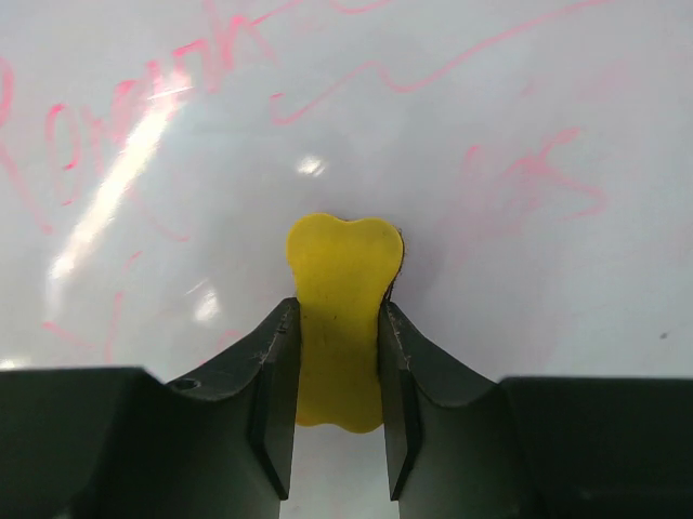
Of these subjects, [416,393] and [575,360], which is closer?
[416,393]

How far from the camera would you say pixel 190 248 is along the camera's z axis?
160 millimetres

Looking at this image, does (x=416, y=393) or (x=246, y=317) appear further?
(x=246, y=317)

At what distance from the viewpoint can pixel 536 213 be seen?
6.19 inches

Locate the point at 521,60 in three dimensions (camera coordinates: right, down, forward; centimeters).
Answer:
(6.0, -7.0, 14.7)

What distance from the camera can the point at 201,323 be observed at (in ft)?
0.539

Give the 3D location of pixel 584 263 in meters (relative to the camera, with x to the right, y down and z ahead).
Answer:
(0.091, 0.002, 0.162)

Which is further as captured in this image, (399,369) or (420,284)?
(420,284)

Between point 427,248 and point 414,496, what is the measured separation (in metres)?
0.099

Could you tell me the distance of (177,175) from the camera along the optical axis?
0.513ft

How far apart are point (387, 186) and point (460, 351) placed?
0.235ft

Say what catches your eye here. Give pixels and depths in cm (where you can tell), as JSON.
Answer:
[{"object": "white face among pink scribbles", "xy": [141, 97]}, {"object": "small yellow lobed eraser", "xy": [341, 314], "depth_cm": 13.1}]

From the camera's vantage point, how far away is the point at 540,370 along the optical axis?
6.62 inches

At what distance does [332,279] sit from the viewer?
5.12 inches

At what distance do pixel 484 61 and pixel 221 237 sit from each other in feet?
0.374

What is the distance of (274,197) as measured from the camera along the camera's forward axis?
15.7cm

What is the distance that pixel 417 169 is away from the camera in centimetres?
15.5

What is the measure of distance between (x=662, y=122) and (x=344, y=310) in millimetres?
131
